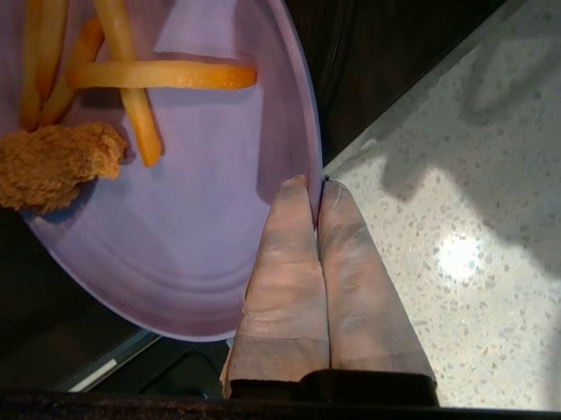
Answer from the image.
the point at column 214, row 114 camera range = 160 mm
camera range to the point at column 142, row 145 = 180 mm
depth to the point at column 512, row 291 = 167 mm
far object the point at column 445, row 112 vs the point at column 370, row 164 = The point at column 370, row 164
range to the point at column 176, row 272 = 199 mm
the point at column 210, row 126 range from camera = 164 mm
